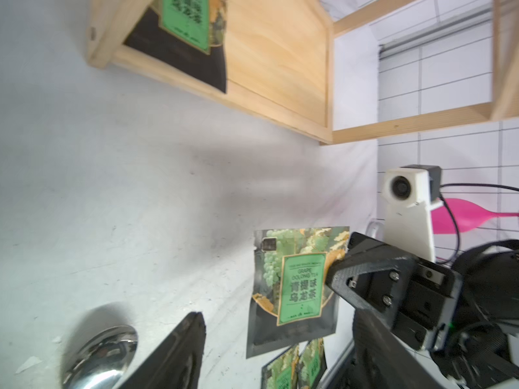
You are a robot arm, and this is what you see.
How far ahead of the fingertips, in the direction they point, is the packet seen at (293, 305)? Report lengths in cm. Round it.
4
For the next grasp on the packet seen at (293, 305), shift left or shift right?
right
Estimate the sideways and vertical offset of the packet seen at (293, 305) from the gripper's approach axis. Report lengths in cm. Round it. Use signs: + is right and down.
[1, 4]
